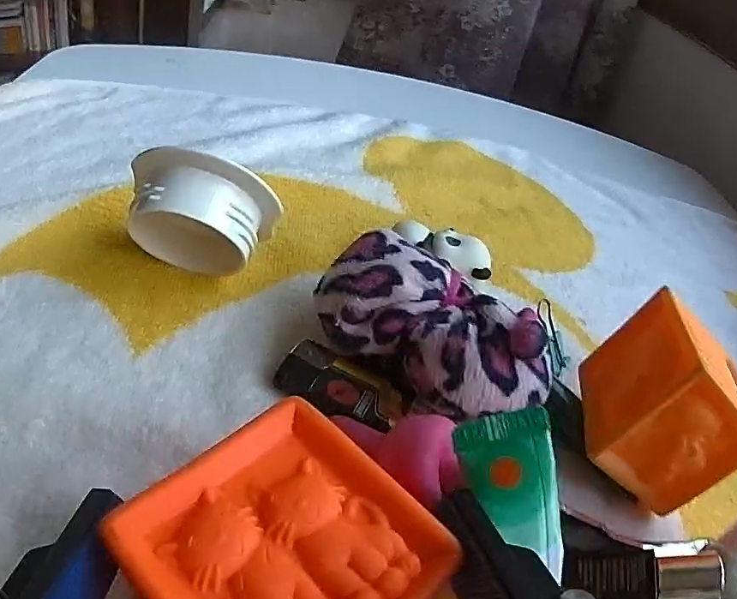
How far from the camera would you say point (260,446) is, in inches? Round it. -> The camera is 4 inches from point (260,446).
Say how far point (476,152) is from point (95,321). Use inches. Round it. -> 12 inches or so.
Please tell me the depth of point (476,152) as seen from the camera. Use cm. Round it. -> Approximately 38 centimetres.
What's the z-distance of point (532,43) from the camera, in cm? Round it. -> Somewhere near 75 centimetres.
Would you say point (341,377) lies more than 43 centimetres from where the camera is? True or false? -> False
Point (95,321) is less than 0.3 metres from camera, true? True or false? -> True
